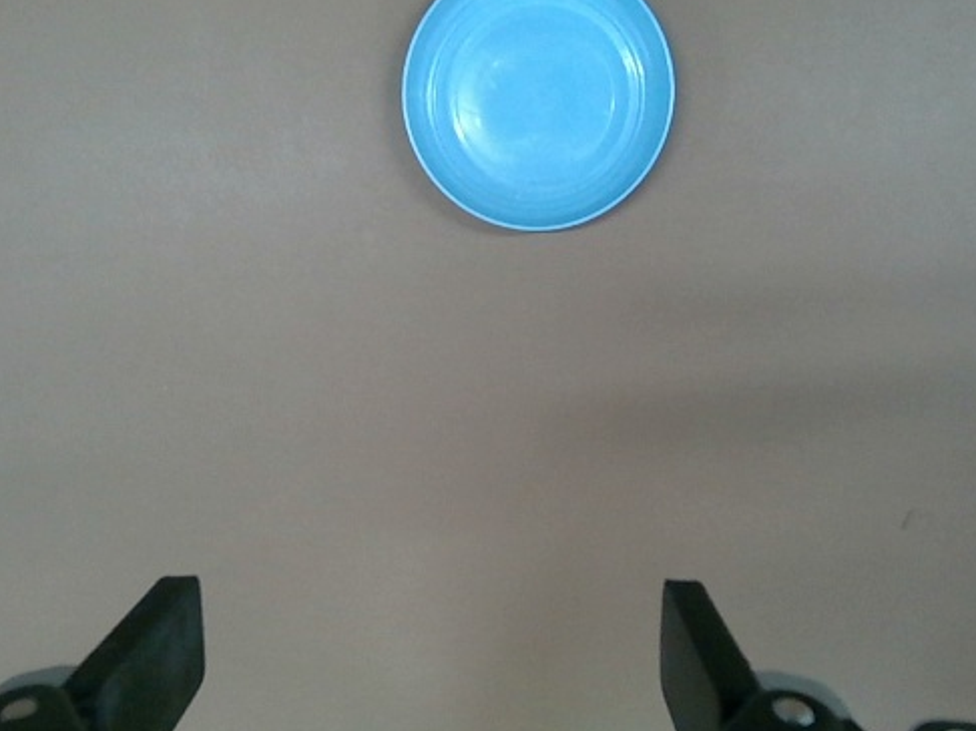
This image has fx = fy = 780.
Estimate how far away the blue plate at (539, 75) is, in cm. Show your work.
Physical span ≈ 19.9 cm
Edges: (402, 91), (673, 91)
Span in pixels = 673 − 402 = 271 px
Distance from the camera = focal length × physical span ÷ span in pixels = 780 × 19.9 ÷ 271 = 57.3 cm
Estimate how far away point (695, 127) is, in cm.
59.5
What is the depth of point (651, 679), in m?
0.663
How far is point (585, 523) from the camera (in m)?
0.642
